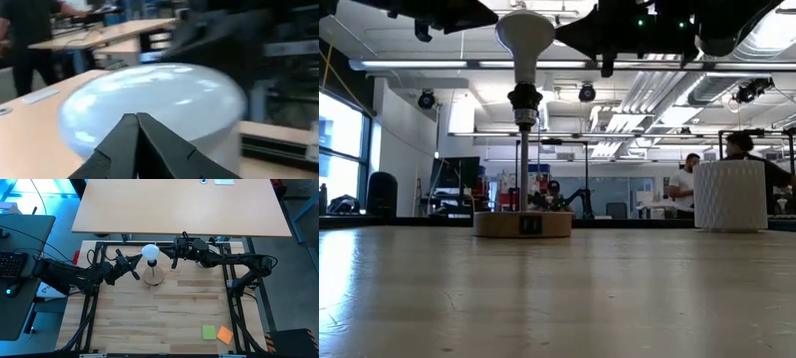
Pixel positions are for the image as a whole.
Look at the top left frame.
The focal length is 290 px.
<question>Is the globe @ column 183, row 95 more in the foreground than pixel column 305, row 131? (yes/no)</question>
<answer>yes</answer>
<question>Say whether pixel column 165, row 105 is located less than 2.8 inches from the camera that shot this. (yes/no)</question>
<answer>no</answer>
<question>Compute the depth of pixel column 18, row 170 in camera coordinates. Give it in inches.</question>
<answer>26.9 inches, roughly.</answer>
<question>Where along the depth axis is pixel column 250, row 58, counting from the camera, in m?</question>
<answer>Around 0.213 metres.</answer>
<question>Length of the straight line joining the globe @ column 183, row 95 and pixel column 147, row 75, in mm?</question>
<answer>About 24 millimetres.</answer>
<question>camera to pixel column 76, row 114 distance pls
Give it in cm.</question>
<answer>Around 13.5 centimetres.</answer>
